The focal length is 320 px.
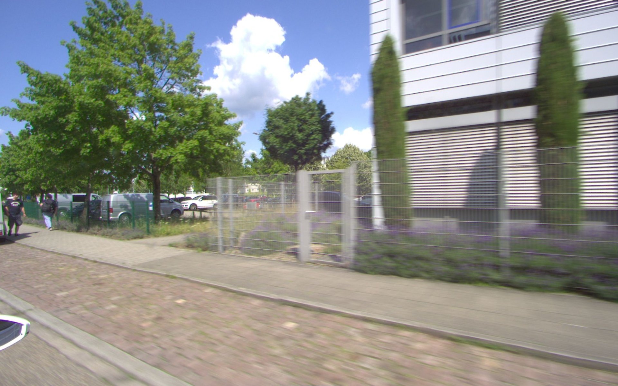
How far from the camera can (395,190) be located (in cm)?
586

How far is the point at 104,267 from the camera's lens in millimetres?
7028

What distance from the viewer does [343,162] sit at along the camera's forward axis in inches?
1844

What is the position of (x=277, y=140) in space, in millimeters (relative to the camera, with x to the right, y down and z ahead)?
(-1450, -2526, 14265)

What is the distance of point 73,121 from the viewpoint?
11651 millimetres

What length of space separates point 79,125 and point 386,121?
471 inches

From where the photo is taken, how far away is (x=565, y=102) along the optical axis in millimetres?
5280

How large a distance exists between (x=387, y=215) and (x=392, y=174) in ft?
2.48

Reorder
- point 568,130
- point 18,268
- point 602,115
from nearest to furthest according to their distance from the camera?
point 568,130, point 602,115, point 18,268

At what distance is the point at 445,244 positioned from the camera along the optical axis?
5.28 m

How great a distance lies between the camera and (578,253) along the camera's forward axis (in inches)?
168

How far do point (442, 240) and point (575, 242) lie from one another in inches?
70.4

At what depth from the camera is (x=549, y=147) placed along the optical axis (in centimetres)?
540

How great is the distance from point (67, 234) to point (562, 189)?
16.0 meters

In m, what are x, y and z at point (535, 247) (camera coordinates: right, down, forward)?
(3.23, 0.67, 4.52)

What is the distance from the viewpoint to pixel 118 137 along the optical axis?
12223 millimetres

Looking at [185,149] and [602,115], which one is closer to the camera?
[602,115]

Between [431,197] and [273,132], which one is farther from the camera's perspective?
[273,132]

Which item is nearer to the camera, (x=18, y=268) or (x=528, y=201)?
(x=528, y=201)

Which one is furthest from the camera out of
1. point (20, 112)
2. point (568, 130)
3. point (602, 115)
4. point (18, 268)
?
point (20, 112)

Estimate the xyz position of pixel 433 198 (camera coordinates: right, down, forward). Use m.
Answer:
(3.07, 0.00, 7.81)

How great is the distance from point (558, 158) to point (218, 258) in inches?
274

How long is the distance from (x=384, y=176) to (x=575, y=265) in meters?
3.01
